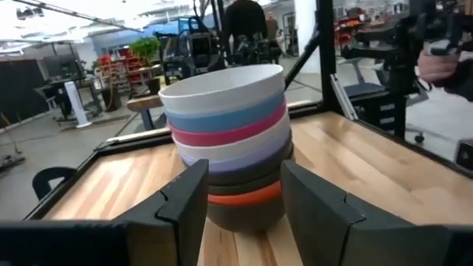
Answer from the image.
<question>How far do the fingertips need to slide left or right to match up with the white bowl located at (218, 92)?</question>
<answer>1.8 cm to the left to line up with the white bowl located at (218, 92).</answer>
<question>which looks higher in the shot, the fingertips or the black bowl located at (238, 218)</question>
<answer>The fingertips are higher in the shot.</answer>
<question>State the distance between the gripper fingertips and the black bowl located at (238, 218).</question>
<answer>I'd put it at 20.7 cm.</answer>
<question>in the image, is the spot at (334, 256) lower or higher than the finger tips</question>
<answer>In the image, the spot at (334, 256) appears lower than the finger tips.</answer>
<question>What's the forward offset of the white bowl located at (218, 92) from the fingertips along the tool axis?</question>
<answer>Around 14.1 cm forward.</answer>
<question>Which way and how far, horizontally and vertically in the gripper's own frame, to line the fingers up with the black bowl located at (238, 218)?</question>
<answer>To line the gripper up with the black bowl located at (238, 218) in its own frame, it should move 0.4 cm to the right and 14.6 cm down.</answer>
